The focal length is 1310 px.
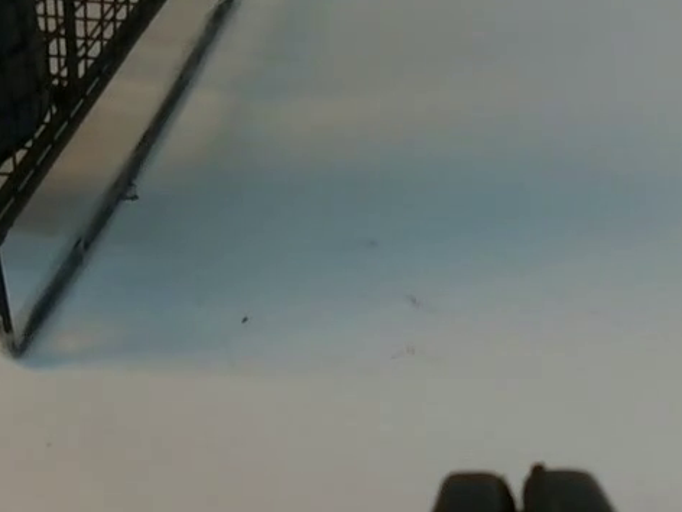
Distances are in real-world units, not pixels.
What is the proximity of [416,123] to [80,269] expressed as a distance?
0.453 feet

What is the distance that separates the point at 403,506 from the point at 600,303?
0.338ft

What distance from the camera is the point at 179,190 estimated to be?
1.394 ft

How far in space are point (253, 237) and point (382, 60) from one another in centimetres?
12.4

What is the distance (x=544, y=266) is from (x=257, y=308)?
0.091 meters

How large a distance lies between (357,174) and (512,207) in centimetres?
5.3

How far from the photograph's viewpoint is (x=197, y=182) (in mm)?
428

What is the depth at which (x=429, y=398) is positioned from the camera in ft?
1.174

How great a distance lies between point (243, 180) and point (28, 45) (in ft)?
0.346

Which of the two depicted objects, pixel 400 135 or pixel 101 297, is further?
pixel 400 135

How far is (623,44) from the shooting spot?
0.526 metres

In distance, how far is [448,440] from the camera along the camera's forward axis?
347mm

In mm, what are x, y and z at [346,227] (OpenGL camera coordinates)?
(2, 9, -415)

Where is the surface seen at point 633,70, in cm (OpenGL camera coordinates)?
(11.6, 7.4, -50.9)

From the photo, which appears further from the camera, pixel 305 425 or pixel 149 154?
pixel 149 154

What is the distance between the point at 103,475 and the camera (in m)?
0.330

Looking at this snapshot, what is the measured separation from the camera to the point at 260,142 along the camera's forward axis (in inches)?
17.69

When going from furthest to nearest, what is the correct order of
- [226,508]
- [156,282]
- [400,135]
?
[400,135], [156,282], [226,508]

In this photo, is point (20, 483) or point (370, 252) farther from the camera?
point (370, 252)

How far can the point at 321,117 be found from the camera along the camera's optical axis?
0.466 meters

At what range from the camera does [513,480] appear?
338mm

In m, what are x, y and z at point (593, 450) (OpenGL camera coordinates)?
(0.067, -0.052, -0.348)

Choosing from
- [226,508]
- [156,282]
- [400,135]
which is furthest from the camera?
[400,135]
